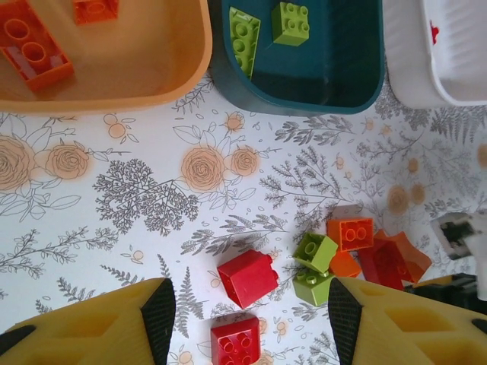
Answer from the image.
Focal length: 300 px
> With a left-right mirroring error, which side of the gripper would the orange sloped plastic brick near column 352, row 235 show up on in the camera image, right or left?
Left.
> Would the orange sloped plastic brick near column 352, row 235 have to move leftward in the picture to reach its centre?
Yes.
